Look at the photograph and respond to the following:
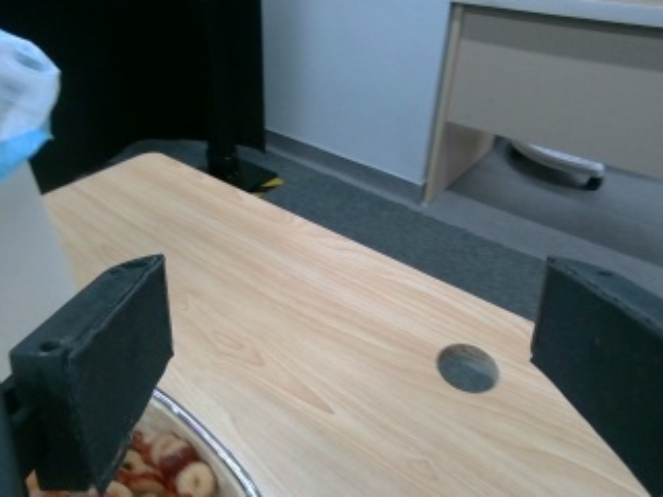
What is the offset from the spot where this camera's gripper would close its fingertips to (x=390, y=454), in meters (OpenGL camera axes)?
(0.037, -0.138, -0.203)

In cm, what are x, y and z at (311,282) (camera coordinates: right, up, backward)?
(-2.0, -3.5, -45.5)

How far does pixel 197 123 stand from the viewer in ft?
5.76

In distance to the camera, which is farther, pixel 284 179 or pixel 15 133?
pixel 284 179

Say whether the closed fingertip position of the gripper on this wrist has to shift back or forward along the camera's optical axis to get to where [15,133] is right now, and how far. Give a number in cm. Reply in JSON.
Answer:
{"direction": "forward", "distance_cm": 13.8}

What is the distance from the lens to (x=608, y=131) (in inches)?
48.63

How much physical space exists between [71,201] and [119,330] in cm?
58.2

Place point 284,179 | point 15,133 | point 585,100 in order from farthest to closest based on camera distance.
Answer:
point 284,179
point 585,100
point 15,133

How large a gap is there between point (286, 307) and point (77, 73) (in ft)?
4.35

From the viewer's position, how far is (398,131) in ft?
5.26

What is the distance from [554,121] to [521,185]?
21.12 inches

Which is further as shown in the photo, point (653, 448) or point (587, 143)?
point (587, 143)

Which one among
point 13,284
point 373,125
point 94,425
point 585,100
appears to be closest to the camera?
point 94,425

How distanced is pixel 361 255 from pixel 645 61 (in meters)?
1.05

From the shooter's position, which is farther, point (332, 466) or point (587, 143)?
point (587, 143)

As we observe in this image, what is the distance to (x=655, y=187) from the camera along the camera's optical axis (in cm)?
181.8

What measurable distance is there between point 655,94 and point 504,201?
0.64 metres

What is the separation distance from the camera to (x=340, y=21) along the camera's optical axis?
1.52 meters

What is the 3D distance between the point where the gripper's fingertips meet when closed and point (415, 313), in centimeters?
32.5

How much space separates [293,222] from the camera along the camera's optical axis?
0.54 meters

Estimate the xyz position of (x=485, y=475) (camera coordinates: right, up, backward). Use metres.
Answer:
(0.104, -0.153, -0.307)

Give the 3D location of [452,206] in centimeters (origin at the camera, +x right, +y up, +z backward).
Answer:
(44.4, 15.7, -168.1)

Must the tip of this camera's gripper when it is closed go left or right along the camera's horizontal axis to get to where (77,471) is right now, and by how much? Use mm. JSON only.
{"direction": "left", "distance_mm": 41}

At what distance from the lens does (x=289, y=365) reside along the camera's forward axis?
1.223 feet

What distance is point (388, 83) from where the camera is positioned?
1.54 meters

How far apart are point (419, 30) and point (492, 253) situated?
0.73 meters

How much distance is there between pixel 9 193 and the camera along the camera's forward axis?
287 mm
